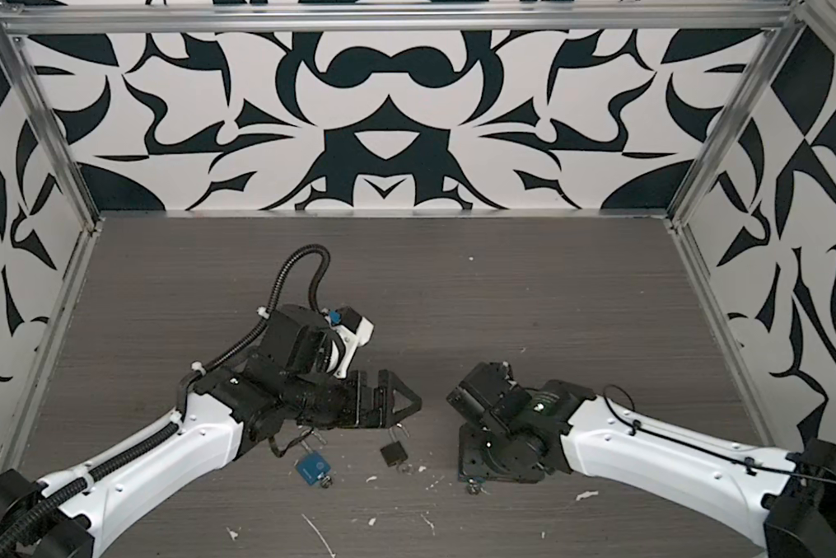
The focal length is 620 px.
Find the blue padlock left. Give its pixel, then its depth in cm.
(312, 467), 90.3 cm
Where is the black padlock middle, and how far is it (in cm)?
(394, 452), 92.6 cm
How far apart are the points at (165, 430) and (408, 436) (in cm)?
48.5
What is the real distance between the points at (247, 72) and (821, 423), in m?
1.038
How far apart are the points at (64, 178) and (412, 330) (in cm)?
71.1
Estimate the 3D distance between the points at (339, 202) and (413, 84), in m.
0.297
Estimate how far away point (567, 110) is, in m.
1.122
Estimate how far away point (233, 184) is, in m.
1.231
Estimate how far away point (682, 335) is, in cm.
107.1
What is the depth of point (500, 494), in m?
0.891
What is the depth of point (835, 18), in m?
0.861
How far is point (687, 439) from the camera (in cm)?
52.5
